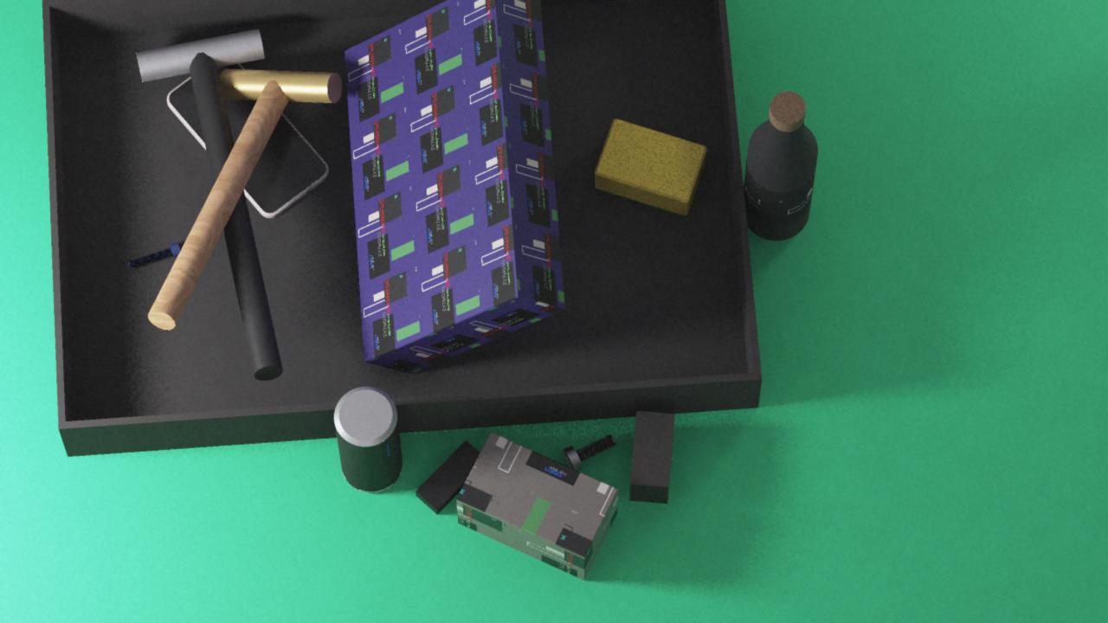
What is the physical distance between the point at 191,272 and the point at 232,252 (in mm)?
59

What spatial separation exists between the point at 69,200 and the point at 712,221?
56.8 centimetres

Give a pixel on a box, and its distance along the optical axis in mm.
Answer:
(453, 181), 3831 mm

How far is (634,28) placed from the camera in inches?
158.22

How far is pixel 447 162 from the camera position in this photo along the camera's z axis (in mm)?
3841

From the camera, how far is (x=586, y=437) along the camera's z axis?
153.07 inches

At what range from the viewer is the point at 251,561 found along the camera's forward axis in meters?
3.850

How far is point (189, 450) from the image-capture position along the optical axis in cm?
388.5

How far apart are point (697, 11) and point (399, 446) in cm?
50.8

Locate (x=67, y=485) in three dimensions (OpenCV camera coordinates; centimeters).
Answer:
(-41.9, 15.1, 387.4)

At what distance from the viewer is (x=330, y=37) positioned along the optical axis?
13.177 feet

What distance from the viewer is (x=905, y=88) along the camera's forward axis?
4.001m

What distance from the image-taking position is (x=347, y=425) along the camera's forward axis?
12.305 ft

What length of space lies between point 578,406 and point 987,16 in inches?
20.93

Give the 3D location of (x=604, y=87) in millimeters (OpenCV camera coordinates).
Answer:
(45, -199, 3999)
